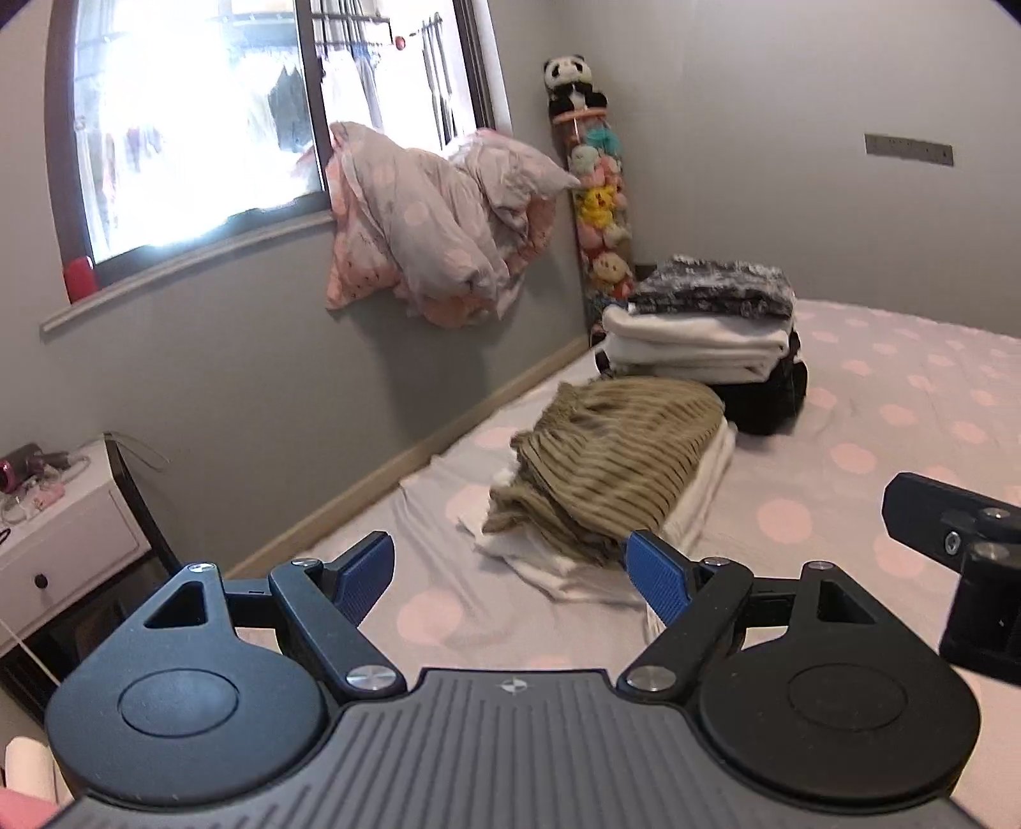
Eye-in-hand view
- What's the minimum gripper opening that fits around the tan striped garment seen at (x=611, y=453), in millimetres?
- The tan striped garment seen at (x=611, y=453): about 191 mm.
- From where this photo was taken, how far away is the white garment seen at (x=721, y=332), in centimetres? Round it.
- 57 cm or so.
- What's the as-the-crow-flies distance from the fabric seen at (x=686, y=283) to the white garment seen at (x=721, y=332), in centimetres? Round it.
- Looks like 12 cm.
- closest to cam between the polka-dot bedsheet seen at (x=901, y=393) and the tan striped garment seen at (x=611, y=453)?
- Pretty sure it's the tan striped garment.
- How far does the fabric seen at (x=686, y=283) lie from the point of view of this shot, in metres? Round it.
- Around 0.64 m.
